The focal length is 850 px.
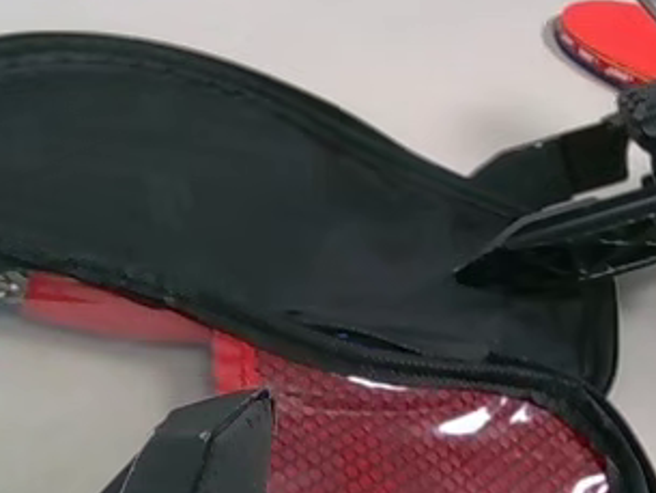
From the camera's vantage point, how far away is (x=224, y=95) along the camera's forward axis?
36.7cm

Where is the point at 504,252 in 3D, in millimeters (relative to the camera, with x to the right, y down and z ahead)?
(60, 3, 289)

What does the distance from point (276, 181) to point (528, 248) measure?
9.9 cm

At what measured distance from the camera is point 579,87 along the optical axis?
0.48 m

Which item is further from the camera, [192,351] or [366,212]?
[366,212]

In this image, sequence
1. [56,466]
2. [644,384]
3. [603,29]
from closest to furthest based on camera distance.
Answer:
[56,466] → [644,384] → [603,29]

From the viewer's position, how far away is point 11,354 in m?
0.23

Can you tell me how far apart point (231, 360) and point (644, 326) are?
0.511 ft

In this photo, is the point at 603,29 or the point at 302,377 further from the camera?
the point at 603,29

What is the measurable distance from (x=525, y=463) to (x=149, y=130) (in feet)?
0.64

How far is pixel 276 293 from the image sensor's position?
273mm

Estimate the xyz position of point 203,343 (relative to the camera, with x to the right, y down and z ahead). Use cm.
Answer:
(-3.6, 2.9, 25.1)

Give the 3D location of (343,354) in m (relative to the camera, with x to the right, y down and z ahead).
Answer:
(0.004, 0.032, 0.247)

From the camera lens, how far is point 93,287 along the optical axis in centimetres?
24.5

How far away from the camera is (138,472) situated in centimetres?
7.4

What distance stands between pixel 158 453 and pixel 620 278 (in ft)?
0.91

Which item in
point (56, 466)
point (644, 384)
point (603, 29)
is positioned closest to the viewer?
point (56, 466)

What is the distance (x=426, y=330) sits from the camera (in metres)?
0.27

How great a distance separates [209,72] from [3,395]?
190 mm

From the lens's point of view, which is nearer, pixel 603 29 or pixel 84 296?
pixel 84 296

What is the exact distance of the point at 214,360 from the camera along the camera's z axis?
23.8 cm

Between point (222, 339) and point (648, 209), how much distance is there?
14.6 centimetres

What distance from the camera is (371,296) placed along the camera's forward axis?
282 mm
